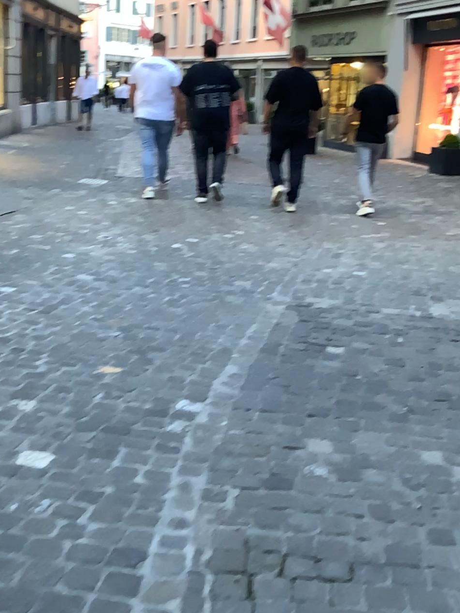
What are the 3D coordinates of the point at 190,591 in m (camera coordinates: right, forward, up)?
(-0.10, 2.03, -0.72)

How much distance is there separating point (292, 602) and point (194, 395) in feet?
4.49

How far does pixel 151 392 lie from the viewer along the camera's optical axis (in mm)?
3281

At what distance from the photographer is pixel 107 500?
242 cm

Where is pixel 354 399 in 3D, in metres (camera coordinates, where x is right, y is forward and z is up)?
(0.53, 3.30, -0.39)

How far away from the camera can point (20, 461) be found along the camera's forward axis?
8.58ft

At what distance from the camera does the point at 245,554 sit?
219cm

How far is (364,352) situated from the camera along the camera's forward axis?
390 cm

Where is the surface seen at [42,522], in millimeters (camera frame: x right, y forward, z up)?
(-531, 2280, -612)

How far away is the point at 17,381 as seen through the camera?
3265mm

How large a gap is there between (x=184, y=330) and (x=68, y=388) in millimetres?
999

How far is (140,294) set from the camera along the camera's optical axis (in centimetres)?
472

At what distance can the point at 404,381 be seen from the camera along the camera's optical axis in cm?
353

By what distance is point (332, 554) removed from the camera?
219 cm
